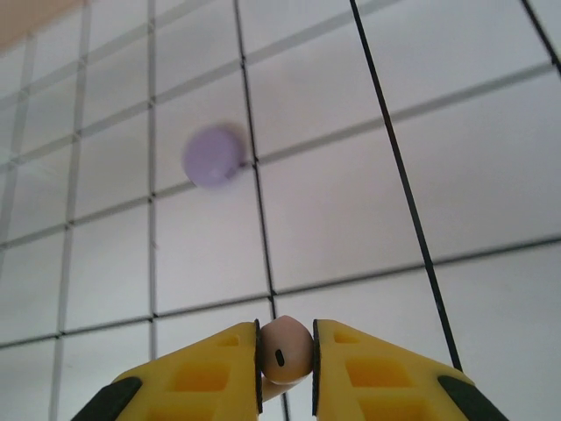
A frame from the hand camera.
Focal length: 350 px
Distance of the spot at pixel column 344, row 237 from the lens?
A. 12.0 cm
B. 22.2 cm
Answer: B. 22.2 cm
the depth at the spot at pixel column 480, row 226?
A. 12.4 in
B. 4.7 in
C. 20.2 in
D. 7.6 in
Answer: D. 7.6 in
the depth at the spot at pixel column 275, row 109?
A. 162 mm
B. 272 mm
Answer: B. 272 mm
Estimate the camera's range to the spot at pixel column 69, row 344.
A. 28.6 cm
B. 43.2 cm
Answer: A. 28.6 cm
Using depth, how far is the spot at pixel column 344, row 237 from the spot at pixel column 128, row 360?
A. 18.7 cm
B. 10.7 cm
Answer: A. 18.7 cm
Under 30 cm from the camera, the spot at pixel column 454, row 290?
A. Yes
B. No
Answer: A. Yes
